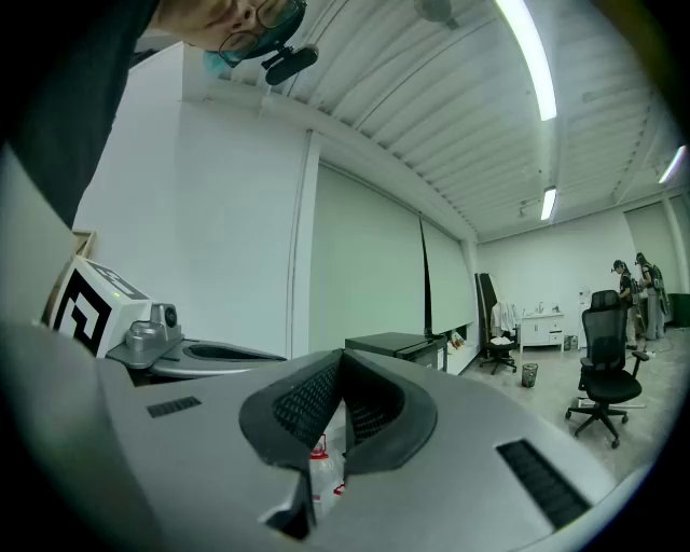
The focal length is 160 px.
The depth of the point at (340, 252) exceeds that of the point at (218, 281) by sixty-eight centimetres.
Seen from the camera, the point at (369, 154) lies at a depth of one hundred fifty-one centimetres.
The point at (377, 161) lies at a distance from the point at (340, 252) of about one hundred fourteen centimetres.
